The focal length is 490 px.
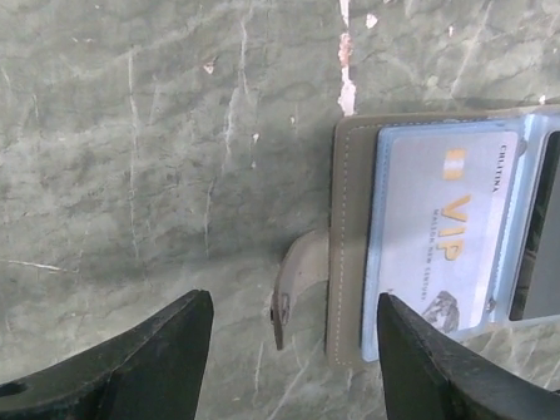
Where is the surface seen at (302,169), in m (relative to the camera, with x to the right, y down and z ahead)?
(0.008, -0.014, 0.171)

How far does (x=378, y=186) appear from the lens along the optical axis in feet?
0.554

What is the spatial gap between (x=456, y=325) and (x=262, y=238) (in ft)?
0.308

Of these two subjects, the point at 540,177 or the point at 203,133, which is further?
the point at 540,177

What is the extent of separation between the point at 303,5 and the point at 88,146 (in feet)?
0.252

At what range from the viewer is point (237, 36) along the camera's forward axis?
150mm

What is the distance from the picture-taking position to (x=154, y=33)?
14.4cm

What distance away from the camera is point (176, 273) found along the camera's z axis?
0.560 feet

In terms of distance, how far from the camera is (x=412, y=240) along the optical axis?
0.179 meters

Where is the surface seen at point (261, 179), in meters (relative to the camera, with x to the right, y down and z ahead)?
(-0.006, -0.010, 0.168)

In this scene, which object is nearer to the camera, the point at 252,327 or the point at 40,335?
the point at 40,335

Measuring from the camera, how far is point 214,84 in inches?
6.03

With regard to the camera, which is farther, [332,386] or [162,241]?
[332,386]

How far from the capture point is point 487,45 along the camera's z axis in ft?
0.570

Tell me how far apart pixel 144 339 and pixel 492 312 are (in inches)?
6.22

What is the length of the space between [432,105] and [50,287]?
14.4 centimetres

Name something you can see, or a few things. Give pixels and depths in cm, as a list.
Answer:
- pale VIP card [446, 241]: 18.4 cm

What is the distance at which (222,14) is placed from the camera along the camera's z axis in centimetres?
14.7
